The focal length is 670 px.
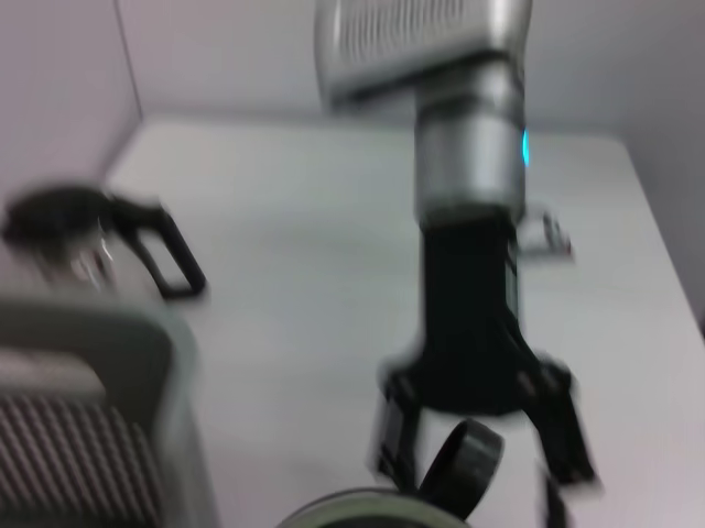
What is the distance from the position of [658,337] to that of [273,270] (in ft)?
1.116

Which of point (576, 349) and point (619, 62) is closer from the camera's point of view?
point (576, 349)

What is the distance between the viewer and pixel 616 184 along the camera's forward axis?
735 mm

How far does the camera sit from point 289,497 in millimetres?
457

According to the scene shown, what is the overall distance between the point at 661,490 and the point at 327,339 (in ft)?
0.881

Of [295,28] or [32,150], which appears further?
[295,28]

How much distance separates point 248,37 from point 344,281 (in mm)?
365

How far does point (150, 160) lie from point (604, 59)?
0.545 meters

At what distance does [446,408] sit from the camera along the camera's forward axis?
0.323 metres

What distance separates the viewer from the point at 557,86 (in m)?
0.812

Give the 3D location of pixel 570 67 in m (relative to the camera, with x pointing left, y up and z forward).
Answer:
(-0.265, 0.237, 0.796)

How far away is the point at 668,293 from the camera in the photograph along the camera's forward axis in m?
0.596

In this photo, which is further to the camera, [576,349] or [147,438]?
[576,349]

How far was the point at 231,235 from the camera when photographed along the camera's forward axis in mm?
684

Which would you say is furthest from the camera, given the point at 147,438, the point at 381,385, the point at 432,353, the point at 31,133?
the point at 31,133

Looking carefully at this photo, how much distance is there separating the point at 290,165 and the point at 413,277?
0.242m

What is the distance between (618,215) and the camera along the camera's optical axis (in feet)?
2.268

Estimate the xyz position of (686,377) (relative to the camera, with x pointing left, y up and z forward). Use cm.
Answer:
(-26.3, -8.4, 52.2)

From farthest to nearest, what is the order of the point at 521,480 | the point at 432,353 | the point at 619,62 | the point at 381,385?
1. the point at 619,62
2. the point at 381,385
3. the point at 521,480
4. the point at 432,353

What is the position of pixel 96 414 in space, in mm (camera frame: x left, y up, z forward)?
(136, -80, 370)

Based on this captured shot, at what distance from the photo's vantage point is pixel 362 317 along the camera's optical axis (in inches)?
23.12

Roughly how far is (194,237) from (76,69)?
0.224 meters

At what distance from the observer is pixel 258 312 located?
1.955ft
